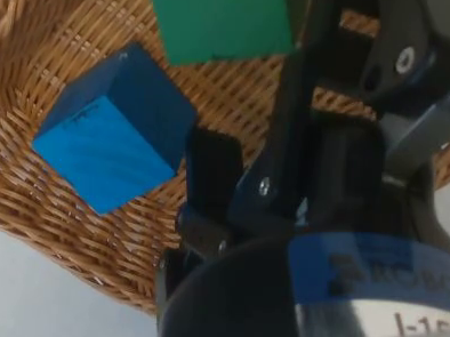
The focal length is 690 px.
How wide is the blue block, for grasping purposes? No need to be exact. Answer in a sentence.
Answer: The blue block measures 0.07 m across.
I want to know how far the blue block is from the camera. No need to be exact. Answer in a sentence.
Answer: The camera depth at the blue block is 0.30 m.
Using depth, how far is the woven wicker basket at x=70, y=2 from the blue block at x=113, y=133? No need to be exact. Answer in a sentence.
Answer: Measured in 3D, the distance from the woven wicker basket at x=70, y=2 to the blue block at x=113, y=133 is 0.07 m.
